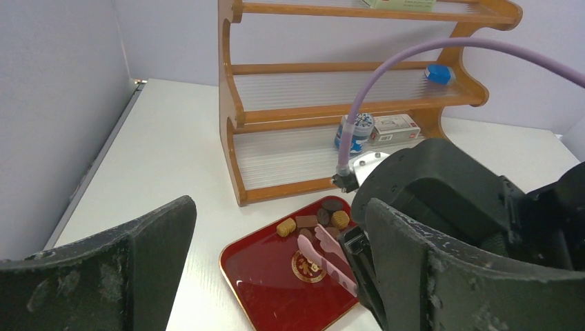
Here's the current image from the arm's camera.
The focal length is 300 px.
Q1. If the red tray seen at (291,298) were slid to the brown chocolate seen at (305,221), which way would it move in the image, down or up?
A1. up

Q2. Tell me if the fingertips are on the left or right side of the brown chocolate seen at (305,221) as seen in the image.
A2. left

